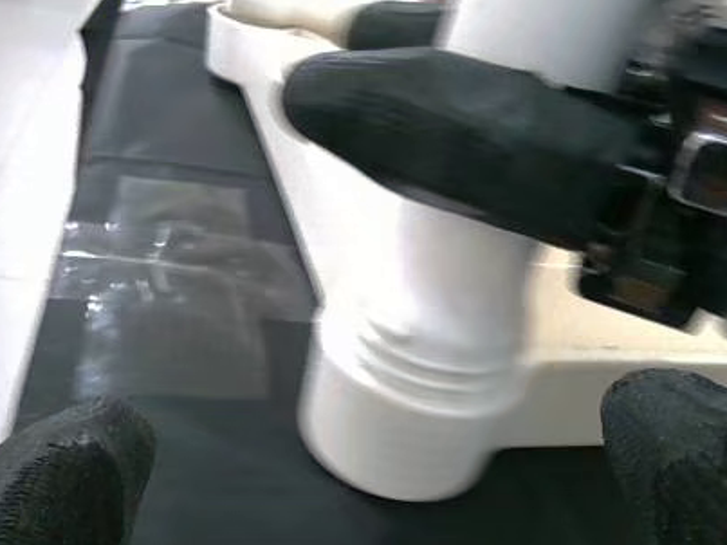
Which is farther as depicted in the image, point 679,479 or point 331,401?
point 331,401

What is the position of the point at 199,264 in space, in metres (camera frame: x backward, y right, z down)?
(-0.269, -0.061, -0.002)

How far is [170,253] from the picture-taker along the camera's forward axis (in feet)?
0.89

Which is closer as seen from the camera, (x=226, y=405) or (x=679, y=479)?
(x=679, y=479)

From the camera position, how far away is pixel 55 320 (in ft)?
0.73

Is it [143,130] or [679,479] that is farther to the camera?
[143,130]

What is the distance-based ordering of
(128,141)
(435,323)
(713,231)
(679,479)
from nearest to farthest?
(679,479)
(713,231)
(435,323)
(128,141)

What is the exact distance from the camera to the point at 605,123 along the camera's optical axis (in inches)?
4.58

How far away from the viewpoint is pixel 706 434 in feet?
0.25

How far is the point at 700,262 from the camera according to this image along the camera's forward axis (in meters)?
0.12

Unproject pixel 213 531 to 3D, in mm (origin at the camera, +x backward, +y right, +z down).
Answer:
(-165, -35, 61)

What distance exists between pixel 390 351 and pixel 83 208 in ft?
0.57

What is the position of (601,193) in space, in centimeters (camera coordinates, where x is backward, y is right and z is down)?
(-11.5, 3.6, -1.2)

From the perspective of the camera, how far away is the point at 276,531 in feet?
0.55

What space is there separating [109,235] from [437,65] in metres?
0.18

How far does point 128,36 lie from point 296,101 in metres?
0.40

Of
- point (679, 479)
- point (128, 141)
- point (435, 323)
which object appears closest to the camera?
point (679, 479)

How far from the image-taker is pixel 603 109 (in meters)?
0.12

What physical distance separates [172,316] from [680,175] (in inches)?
6.68

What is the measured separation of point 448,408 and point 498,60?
7.7 centimetres

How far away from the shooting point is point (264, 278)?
0.27 meters

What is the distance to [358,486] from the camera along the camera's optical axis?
18.6 cm

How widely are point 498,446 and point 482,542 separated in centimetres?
3.4
